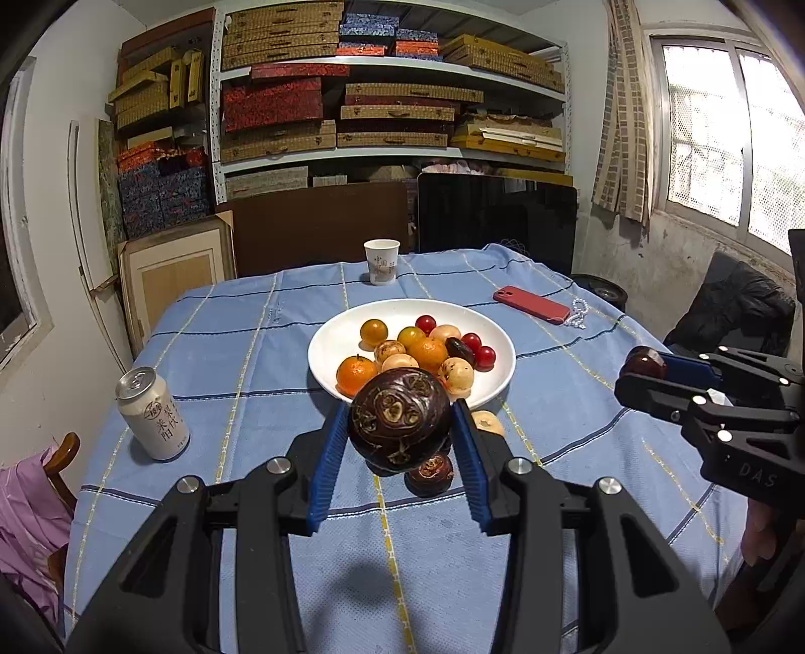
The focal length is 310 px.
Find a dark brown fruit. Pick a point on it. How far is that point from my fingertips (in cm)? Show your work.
Where the fingertips would meet: pixel (397, 412), depth ≈ 13.1 cm
Dark brown fruit: pixel (401, 412), depth ≈ 10.9 cm
Forward = object depth - fingertip depth = 10.9 - 13.1 = -2.2 cm
Right of the fingertips ≈ 0.1 cm
Down from the fingertips ≈ -0.6 cm
Distance = sqrt(forward^2 + right^2 + down^2) = sqrt((-2.2)^2 + 0.1^2 + (-0.6)^2) = 2.3 cm
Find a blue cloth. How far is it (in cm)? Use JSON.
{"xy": [227, 348], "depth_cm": 43.1}
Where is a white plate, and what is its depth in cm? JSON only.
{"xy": [336, 341], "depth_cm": 41.6}
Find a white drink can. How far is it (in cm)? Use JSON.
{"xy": [146, 405], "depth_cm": 21.7}
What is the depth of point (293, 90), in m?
0.931
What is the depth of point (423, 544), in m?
0.202
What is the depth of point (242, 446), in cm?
28.0
